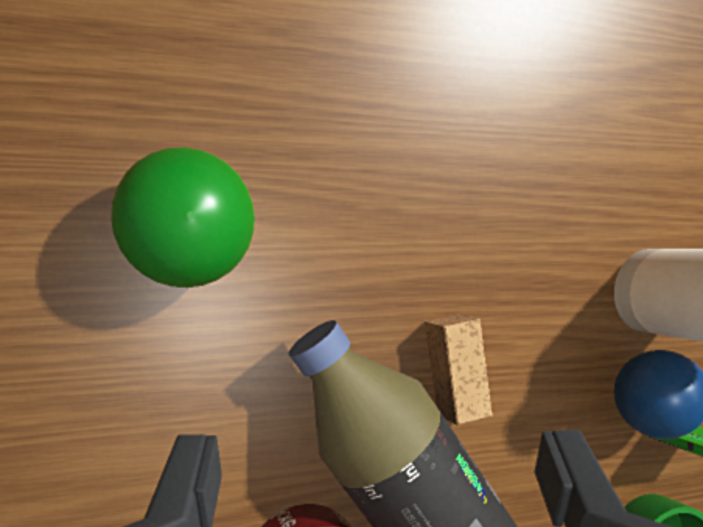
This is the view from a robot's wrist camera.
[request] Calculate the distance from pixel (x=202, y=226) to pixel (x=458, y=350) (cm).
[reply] 16.6
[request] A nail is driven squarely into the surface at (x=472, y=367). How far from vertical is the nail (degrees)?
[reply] 0
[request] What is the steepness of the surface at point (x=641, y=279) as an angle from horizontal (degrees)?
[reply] 90
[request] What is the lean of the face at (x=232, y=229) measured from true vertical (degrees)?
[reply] 53
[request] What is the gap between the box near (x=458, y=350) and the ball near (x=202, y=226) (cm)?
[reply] 12.1
